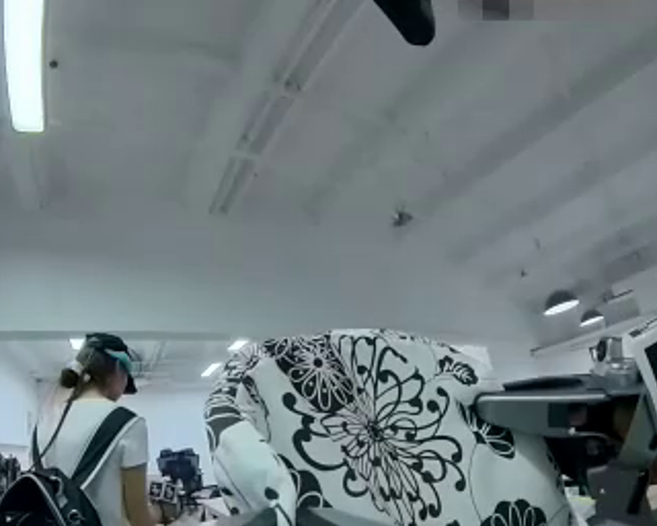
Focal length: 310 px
In terms of distance to the camera, between pixel (87,175) and pixel (501,107) the larger belongs to pixel (501,107).
Measured from the camera, pixel (389,278) sits behind pixel (155,146) by 6.3 feet.
Straight-line distance, pixel (155,146) to pixel (136,259): 3.1 feet.
The depth of pixel (161,169) is 8.3 feet.
The z-distance from the camera to pixel (60,111) is 5.7 feet.
Pixel (136,259) has a depth from the camera of 7.8 feet.
Measured in 3D, the distance from pixel (161,169) to pixel (501,107) is 10.4 feet.
